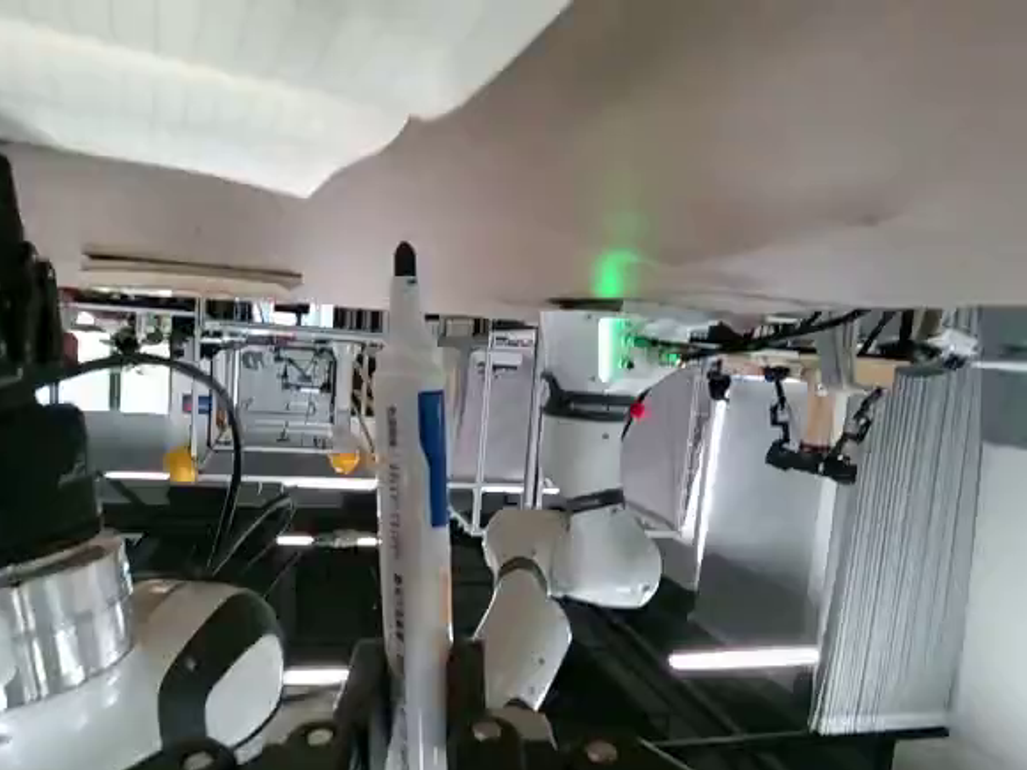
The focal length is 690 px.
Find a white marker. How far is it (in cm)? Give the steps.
Pixel: (418, 585)
Edge pixels: (380, 546), (451, 545)
Span in pixels = sqrt((451 - 380)**2 + (546 - 545)**2) = 71 px
Real span ~ 1.4 cm
Distance from the camera = focal length * real span / span in pixels = 690 * 1.4 / 71 = 13.6 cm
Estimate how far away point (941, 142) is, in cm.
20.8
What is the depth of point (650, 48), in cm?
16.3
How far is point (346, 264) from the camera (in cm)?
65.1
